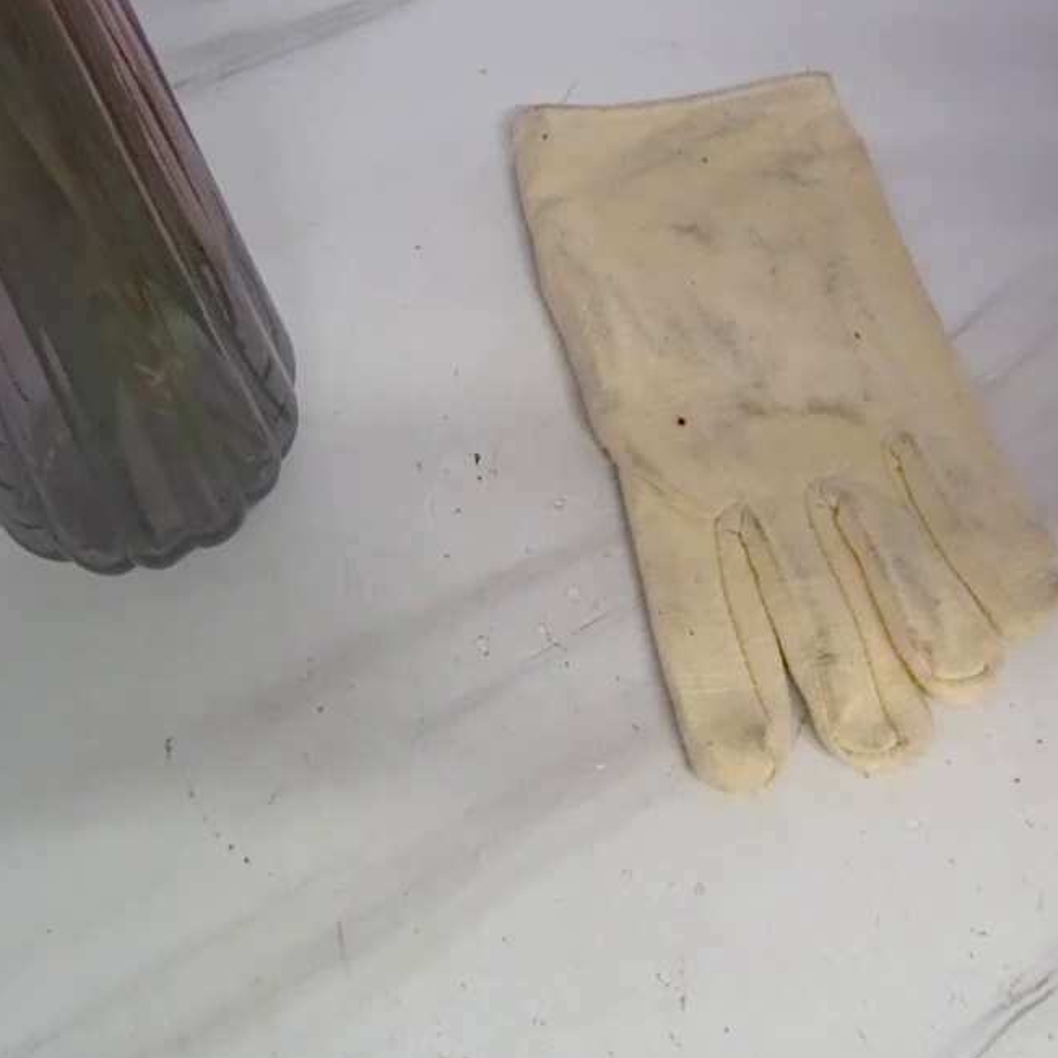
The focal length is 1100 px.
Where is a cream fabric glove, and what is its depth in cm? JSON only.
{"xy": [844, 550], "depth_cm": 35.3}
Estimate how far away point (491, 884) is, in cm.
31.4
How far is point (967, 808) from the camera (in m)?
0.335
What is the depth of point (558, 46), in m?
0.431
